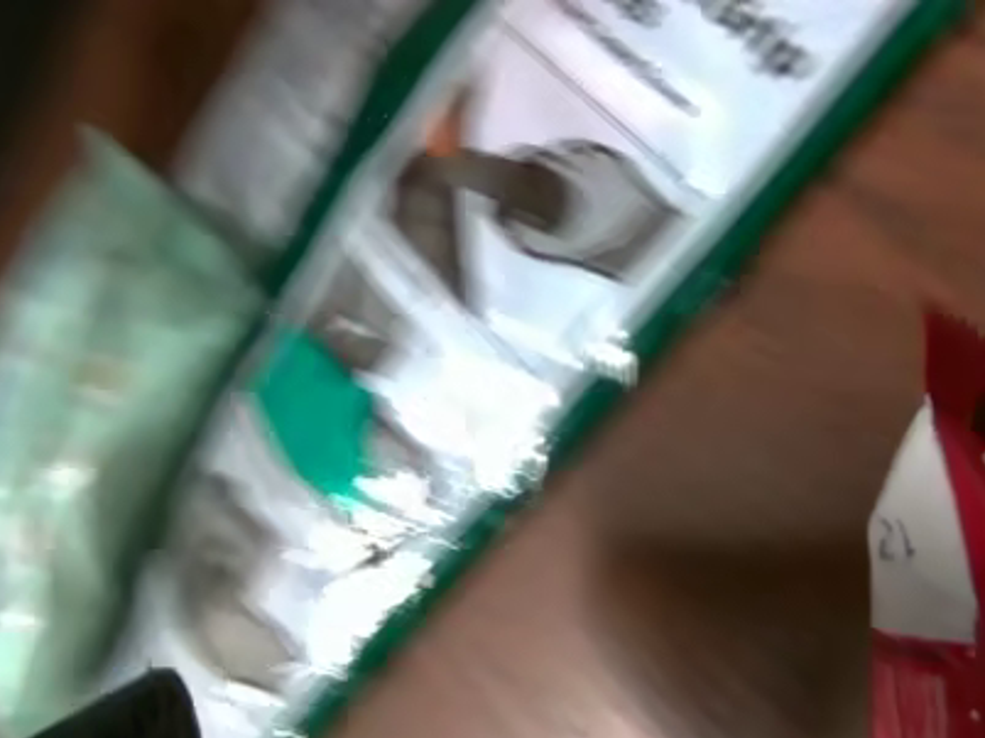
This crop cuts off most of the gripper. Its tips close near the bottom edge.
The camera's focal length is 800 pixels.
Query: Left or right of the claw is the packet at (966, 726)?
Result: Right
